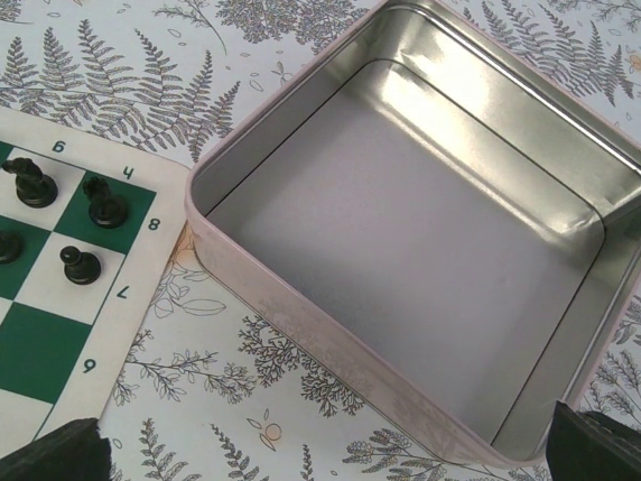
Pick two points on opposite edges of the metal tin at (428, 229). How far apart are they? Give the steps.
True size ≈ 19.1 cm
Edge pixels: (326, 367), (542, 77)
Size in the image = sqrt((542 - 326)^2 + (367 - 77)^2) = 362 px
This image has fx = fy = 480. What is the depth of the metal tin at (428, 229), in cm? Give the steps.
Depth = focal length * true size / size in the image = 480 * 19.1 / 362 = 25.3 cm
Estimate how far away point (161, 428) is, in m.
0.21
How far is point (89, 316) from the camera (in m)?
0.22
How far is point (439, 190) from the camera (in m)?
0.28
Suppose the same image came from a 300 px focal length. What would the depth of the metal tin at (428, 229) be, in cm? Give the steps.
Depth = focal length * true size / size in the image = 300 * 19.1 / 362 = 15.8 cm
